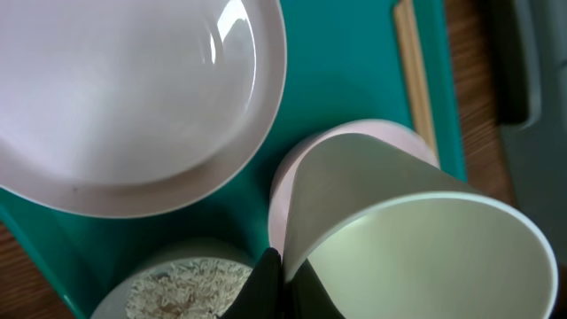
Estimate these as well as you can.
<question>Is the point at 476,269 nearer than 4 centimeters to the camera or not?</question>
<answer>No.</answer>
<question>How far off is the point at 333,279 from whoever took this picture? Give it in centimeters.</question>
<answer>13.2 centimeters.</answer>
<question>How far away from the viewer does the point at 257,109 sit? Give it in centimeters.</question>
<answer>18.6 centimeters.</answer>
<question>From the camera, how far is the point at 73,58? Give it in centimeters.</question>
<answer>15.8 centimeters.</answer>
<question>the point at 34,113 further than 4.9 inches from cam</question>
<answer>Yes.</answer>
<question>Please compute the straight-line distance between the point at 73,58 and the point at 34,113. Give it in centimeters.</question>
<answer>3.8 centimeters.</answer>
